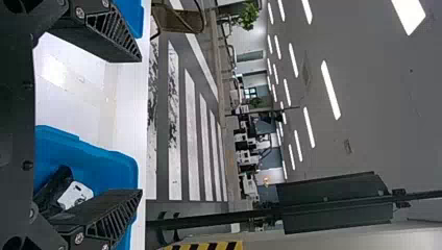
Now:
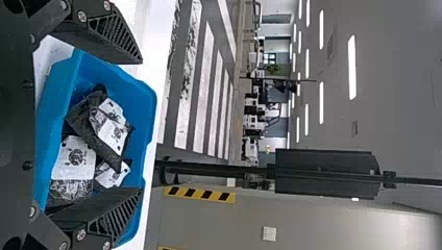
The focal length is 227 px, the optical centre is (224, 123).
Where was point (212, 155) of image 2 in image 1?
[210, 200]
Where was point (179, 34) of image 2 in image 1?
[160, 85]
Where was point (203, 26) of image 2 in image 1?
[182, 74]
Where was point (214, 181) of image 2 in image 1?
[217, 230]
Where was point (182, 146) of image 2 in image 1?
[178, 197]
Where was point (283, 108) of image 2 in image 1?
[272, 138]
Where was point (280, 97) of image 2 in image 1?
[268, 128]
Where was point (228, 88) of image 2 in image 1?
[216, 128]
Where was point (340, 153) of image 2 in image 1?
[343, 178]
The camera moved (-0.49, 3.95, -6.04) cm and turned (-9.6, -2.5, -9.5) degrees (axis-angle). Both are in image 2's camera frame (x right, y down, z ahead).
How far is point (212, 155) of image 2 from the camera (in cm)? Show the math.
Match in image 1: (210, 200)
Lens distortion: small
Without the rotation = (210, 200) rotated by (9.6, 2.5, 9.5) degrees = (211, 157)
Disparity in y = 157 - 155 = 2 px, too small to triangulate
Depth ~ 470.0 cm
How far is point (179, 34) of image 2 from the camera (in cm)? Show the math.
Match in image 1: (160, 85)
Lens distortion: small
Without the rotation = (160, 85) rotated by (9.6, 2.5, 9.5) degrees = (178, 35)
Disparity in x = 178 - 179 = -1 px, too small to triangulate
Depth ~ 276.3 cm
